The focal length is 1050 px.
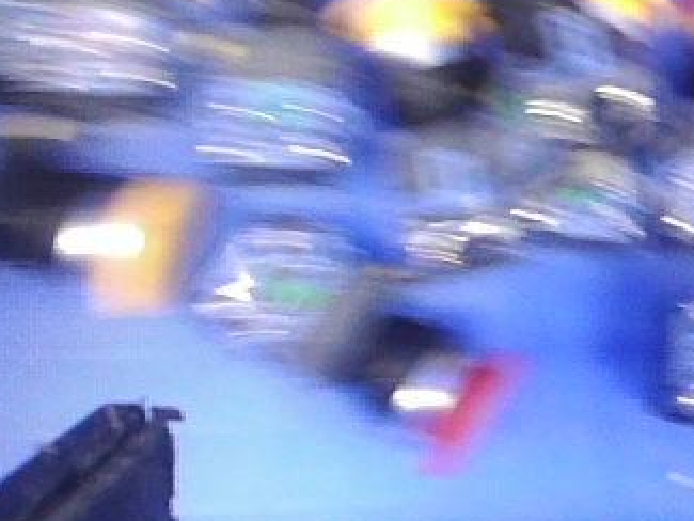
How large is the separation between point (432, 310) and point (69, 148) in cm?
10.6

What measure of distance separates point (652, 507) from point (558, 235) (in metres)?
0.092

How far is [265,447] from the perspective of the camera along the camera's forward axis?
1.017 ft

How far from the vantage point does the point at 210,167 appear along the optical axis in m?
0.270

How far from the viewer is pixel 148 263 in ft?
0.856

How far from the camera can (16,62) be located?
0.265 metres

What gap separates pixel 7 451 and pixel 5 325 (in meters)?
0.032

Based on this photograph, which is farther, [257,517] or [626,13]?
[257,517]

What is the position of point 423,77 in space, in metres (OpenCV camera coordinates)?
(0.019, -0.045, 0.258)

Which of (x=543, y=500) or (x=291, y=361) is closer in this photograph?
(x=291, y=361)

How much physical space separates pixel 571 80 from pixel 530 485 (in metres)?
0.119

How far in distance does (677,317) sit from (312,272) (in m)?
0.105

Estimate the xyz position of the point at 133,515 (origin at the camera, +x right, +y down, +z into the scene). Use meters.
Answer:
(-0.019, 0.023, 0.101)

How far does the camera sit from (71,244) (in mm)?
257

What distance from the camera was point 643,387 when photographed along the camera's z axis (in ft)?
0.984

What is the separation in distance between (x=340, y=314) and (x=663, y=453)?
0.108 metres

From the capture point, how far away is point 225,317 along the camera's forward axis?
0.268 metres

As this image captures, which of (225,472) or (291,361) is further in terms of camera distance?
(225,472)

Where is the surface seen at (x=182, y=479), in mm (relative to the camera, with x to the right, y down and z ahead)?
(-46, 62, 309)

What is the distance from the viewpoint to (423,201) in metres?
0.256

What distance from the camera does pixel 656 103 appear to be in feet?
0.858
